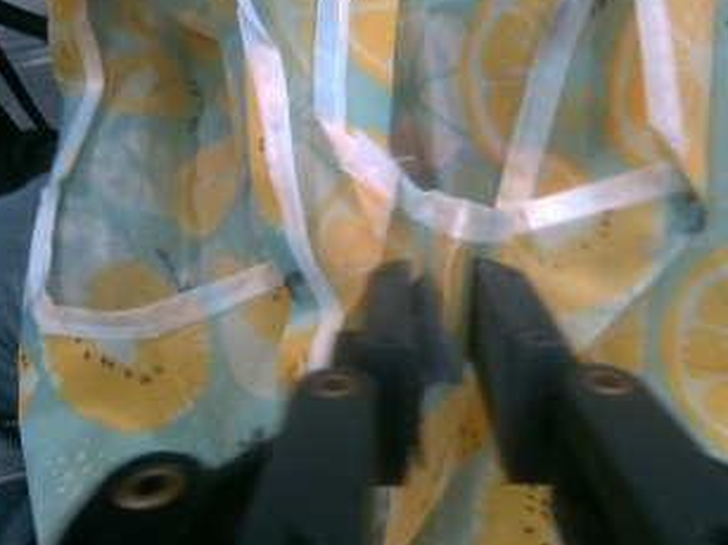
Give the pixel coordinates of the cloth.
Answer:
(608, 162)

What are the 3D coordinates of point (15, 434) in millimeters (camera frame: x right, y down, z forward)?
(-147, 69, 226)

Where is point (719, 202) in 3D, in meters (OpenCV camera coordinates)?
(0.074, -0.015, 0.102)

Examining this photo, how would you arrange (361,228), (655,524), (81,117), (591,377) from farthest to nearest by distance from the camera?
(81,117) → (361,228) → (591,377) → (655,524)

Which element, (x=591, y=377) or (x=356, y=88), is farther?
(x=356, y=88)

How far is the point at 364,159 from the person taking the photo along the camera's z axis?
0.102m

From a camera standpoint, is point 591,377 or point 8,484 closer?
point 591,377

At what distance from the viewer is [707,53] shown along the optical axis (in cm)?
10.5

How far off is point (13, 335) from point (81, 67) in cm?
15.2

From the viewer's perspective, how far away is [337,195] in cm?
10.2

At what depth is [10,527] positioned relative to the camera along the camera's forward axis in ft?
0.714

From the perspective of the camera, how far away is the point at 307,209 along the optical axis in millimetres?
104

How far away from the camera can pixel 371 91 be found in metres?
0.106

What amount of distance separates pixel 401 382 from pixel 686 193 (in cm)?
7.7

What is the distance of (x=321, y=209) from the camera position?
103 millimetres

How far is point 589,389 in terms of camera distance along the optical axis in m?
0.063

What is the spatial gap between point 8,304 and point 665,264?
29.0 centimetres
